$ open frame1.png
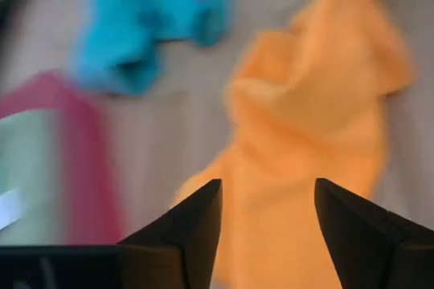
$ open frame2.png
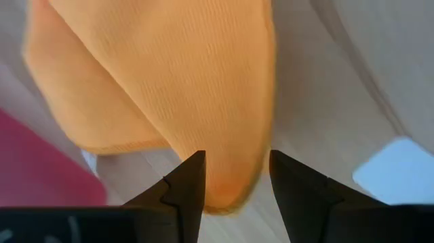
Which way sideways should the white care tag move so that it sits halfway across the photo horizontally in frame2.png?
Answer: left
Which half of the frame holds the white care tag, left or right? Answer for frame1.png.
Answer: left
